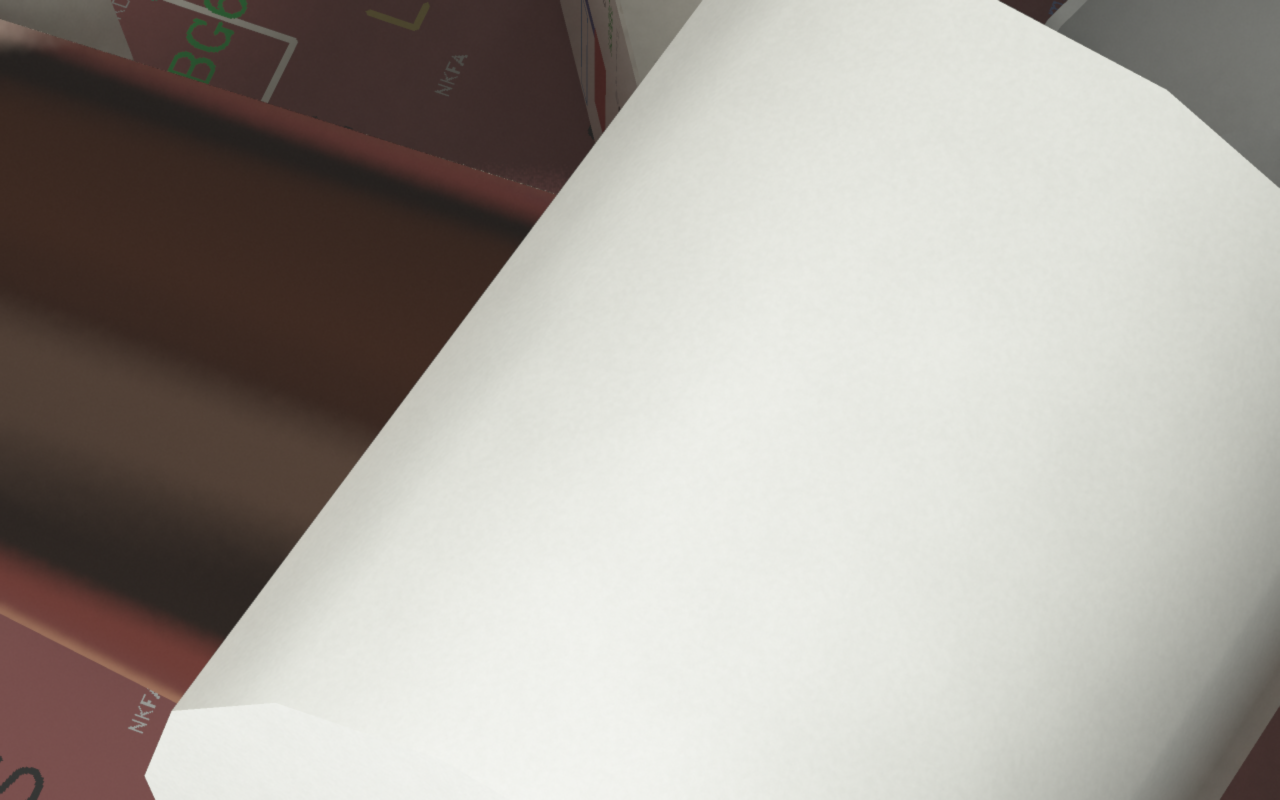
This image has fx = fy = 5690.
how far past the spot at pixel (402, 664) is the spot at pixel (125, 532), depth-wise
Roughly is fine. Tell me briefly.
Around 0.10 m deeper.
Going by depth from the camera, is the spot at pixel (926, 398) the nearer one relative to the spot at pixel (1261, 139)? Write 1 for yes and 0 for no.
1
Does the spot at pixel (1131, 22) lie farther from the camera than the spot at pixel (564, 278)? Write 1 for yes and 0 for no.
1
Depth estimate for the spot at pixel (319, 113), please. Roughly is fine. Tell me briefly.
1.19 m.
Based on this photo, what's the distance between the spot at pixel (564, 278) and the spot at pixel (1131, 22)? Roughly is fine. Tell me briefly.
Roughly 0.56 m in a straight line.
